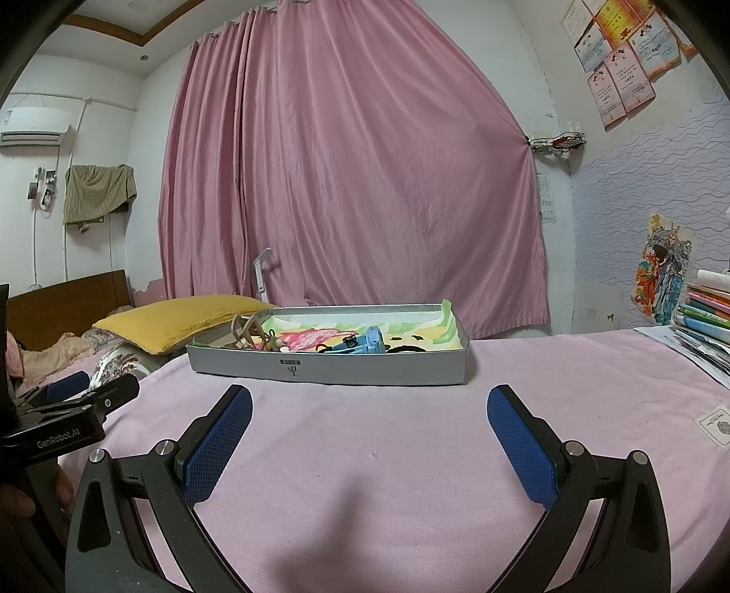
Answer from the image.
Q: farther from camera: the surface at (150, 361) or the surface at (582, 300)?
A: The surface at (582, 300).
Q: Give me the range from the camera to the surface at (162, 203). (Unit: cm)
A: Approximately 155.3 centimetres.
Q: From where this photo was taken, how far away is the surface at (257, 470)? (Unit: cm)
A: Approximately 16.1 centimetres.
